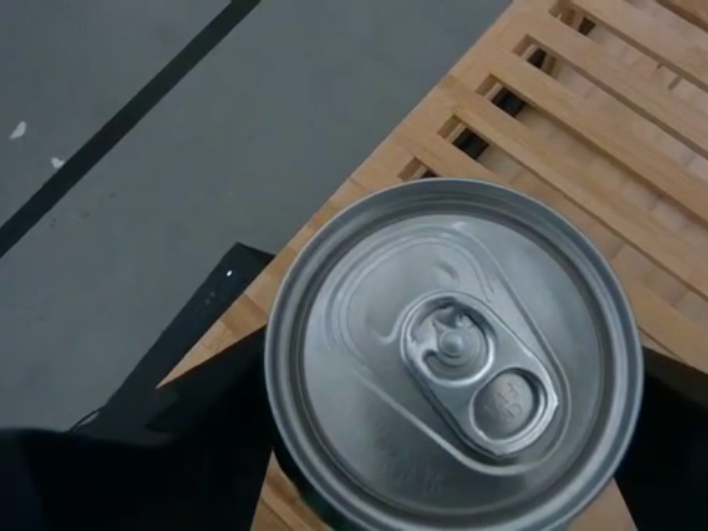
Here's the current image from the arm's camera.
Say which is nearer to the lens: pixel (438, 459) or pixel (276, 39).
Answer:
Pixel (438, 459).
camera to pixel (61, 236) distance pls
(Unit: feet) A rough figure will do.
Answer:
Approximately 4 ft.
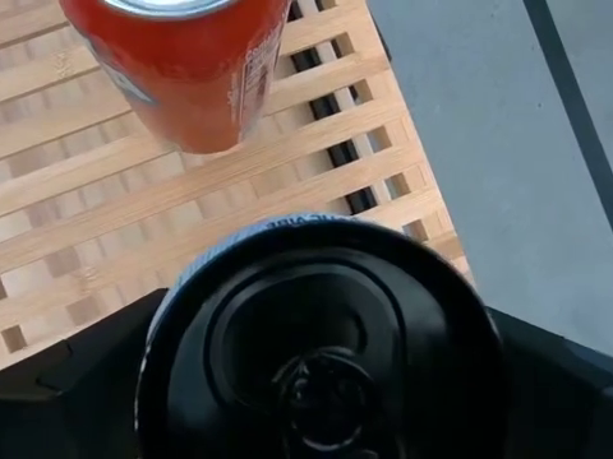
Say which is nearer to the lens: pixel (73, 37) or pixel (534, 284).
Answer:
Pixel (73, 37).
camera to pixel (459, 212) distance pls
(Unit: feet) A rough figure will do.
Answer:
Approximately 4 ft.
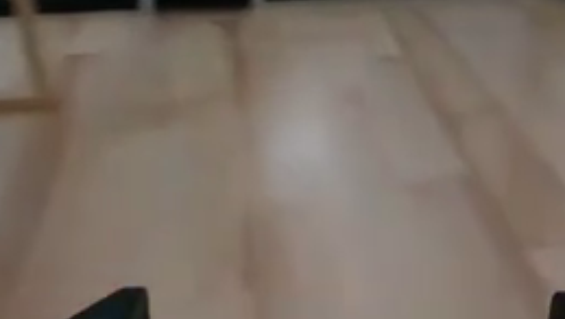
Say which is nearer to the lens: pixel (62, 219) or pixel (5, 44).
Answer:
Pixel (62, 219).
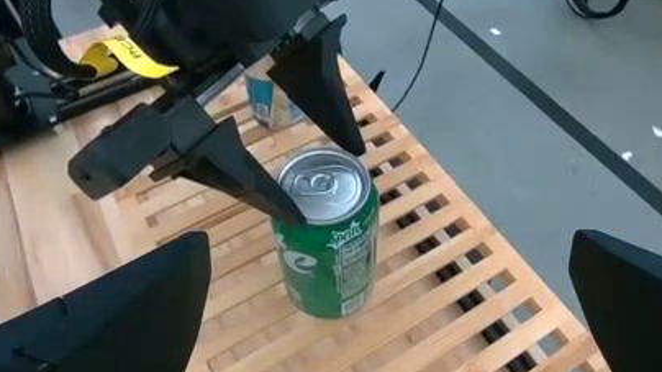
Say which is nearer to the lens: pixel (466, 53) or pixel (521, 200).
Answer:
Pixel (521, 200).
